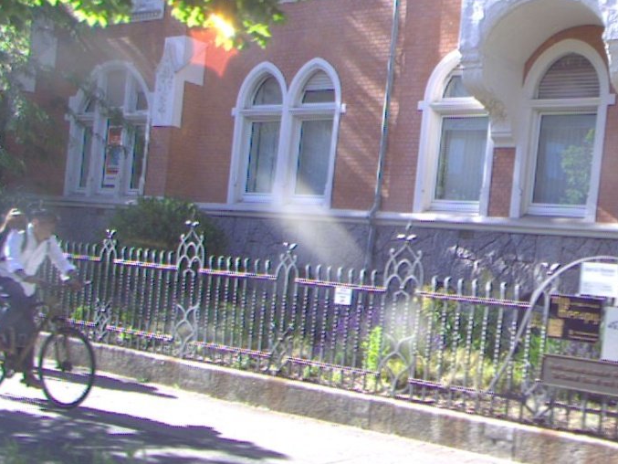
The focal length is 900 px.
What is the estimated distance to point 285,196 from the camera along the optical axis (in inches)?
711

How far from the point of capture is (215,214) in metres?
19.3

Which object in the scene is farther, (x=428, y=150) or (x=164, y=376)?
(x=428, y=150)

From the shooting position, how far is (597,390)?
21.4ft

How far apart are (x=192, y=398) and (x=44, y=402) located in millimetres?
1447

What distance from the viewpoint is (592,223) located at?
519 inches

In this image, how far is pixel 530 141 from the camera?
14252mm

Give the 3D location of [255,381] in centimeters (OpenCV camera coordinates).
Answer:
(-51, 142, 914)

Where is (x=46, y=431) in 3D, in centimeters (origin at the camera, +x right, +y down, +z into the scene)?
(-200, 151, 753)

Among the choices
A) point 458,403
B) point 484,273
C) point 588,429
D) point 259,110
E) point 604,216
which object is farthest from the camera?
point 259,110

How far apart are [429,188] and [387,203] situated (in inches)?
33.1

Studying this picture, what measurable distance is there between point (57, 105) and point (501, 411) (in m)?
15.1

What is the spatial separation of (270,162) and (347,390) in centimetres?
1091

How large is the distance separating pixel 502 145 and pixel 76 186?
12177 millimetres

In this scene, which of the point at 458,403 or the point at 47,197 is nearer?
the point at 458,403

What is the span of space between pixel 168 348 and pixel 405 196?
237 inches

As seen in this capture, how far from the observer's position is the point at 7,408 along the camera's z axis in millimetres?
8341

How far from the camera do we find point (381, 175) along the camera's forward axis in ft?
53.0

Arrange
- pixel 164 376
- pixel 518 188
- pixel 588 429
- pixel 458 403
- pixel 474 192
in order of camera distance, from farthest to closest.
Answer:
pixel 474 192, pixel 518 188, pixel 164 376, pixel 458 403, pixel 588 429

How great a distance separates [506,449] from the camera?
275 inches

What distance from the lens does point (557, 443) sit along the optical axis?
662 cm

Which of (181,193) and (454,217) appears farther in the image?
(181,193)

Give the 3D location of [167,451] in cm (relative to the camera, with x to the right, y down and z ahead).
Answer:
(-100, 154, 683)
